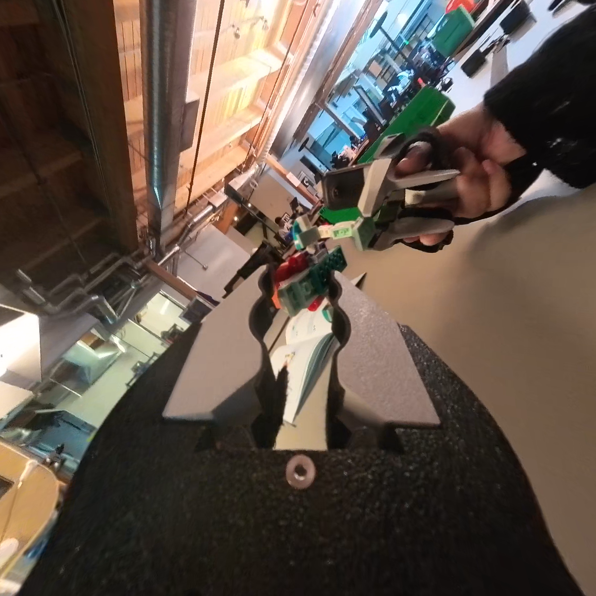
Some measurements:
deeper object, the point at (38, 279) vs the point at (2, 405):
The point at (38, 279)
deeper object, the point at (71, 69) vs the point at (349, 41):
The point at (349, 41)
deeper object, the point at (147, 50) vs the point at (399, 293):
The point at (147, 50)
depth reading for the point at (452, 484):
0.05 m
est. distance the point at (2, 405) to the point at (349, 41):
6.73 m
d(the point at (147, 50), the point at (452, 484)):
3.32 m
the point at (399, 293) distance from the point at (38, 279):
5.14 m
